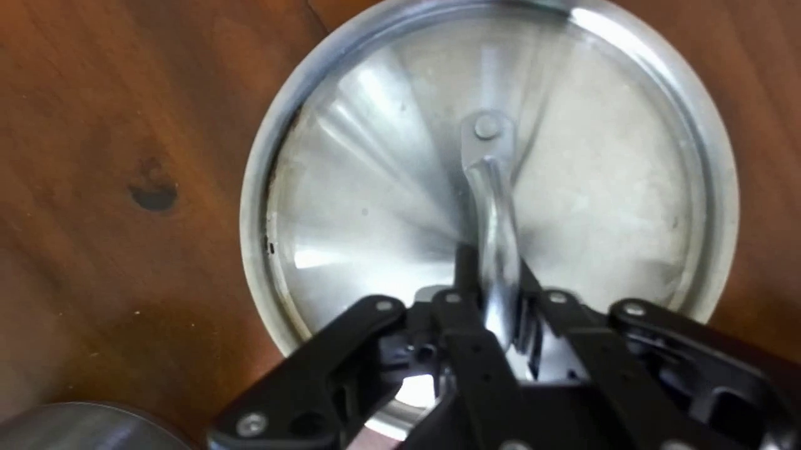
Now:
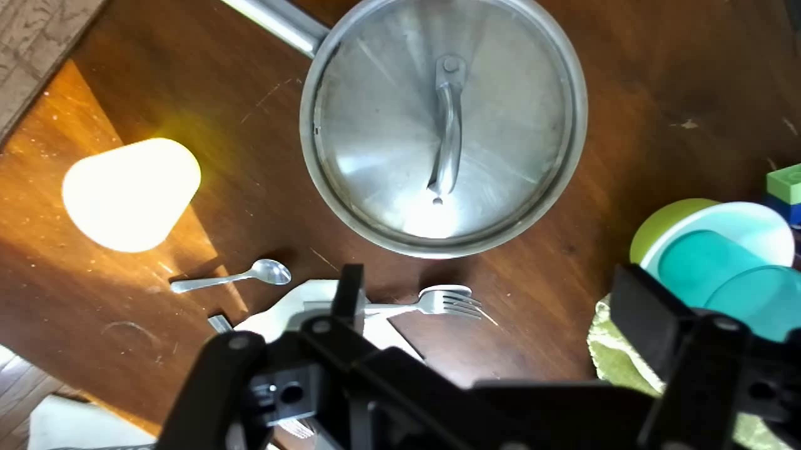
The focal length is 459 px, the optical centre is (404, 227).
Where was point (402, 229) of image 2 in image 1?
out of view
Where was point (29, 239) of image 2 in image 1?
out of view
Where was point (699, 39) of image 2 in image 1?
out of view
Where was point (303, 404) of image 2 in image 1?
on the gripper
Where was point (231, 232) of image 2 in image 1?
out of view
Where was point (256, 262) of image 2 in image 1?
out of view
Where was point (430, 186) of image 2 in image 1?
out of view
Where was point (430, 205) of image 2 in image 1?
out of view
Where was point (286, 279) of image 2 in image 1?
out of view
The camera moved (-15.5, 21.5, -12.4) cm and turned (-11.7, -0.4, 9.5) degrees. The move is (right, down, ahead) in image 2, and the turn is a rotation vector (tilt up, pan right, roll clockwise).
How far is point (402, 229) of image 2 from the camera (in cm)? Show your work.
Same point in image 1: out of view, so can't triangulate
Depth by eye ≈ 34.8 cm
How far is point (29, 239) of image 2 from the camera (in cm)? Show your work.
Same point in image 1: out of view, so can't triangulate
Depth by eye ≈ 45.0 cm
